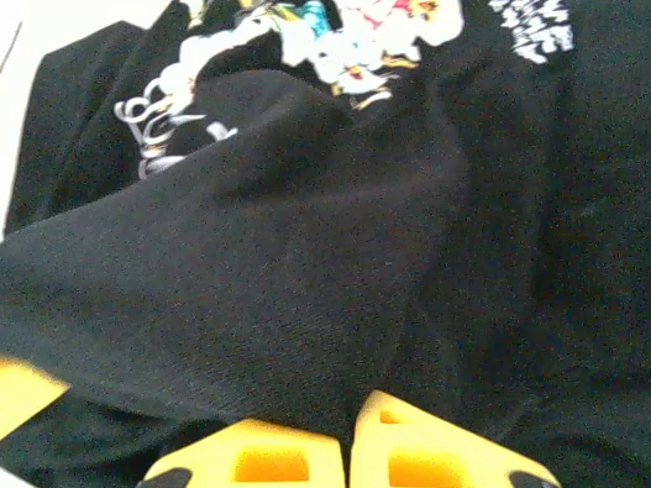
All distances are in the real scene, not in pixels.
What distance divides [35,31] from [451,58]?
38.4cm

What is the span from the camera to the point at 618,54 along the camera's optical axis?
0.707 ft

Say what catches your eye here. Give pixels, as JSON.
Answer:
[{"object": "t-shirt", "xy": [323, 256]}]

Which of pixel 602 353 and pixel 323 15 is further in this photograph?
pixel 323 15

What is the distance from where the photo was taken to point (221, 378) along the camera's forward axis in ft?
0.289

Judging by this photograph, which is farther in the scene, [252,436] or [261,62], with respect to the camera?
[261,62]

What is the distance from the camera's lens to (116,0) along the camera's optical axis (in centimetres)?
39.6

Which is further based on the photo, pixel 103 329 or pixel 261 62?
pixel 261 62

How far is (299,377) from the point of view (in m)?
0.088

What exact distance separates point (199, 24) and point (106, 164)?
4.04 inches

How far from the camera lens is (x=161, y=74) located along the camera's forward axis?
28.2 cm

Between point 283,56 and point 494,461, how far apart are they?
22.1cm

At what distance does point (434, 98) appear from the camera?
22.8 cm

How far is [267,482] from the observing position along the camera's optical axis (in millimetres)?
74

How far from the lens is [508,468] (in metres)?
0.063

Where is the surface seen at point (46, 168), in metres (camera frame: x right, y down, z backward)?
(-0.201, -0.054, -0.355)

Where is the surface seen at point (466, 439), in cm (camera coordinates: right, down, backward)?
(2.1, 2.9, -7.1)
